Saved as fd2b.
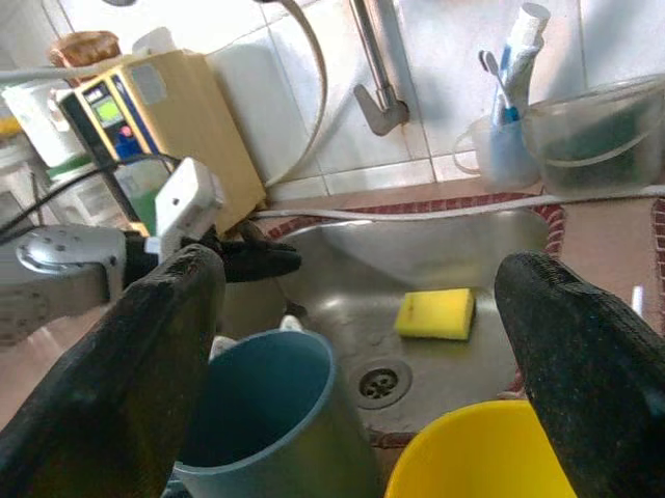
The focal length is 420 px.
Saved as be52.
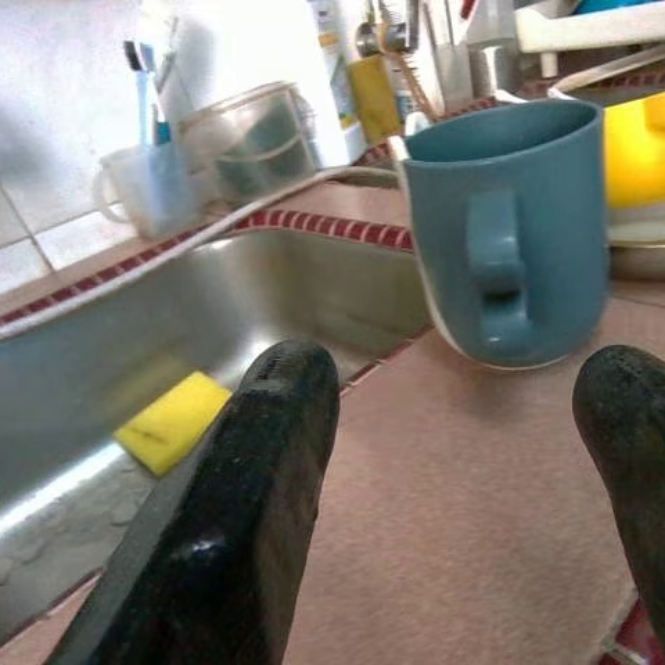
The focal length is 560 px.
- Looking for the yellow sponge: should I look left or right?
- left
